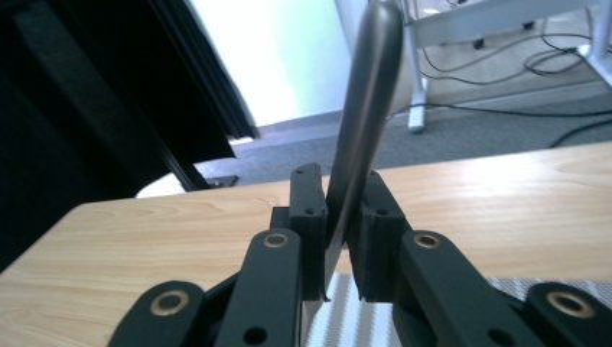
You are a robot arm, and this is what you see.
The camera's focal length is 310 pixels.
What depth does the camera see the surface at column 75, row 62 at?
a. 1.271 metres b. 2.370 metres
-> a.
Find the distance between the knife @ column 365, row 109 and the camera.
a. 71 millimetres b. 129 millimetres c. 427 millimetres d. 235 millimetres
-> a.
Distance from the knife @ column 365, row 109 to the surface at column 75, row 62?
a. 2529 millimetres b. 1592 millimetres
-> b.
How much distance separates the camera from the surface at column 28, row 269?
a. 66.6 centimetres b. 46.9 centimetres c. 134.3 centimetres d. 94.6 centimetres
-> b.
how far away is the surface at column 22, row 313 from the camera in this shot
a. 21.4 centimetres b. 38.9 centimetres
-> b.
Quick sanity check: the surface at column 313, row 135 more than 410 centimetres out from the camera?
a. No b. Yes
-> a.
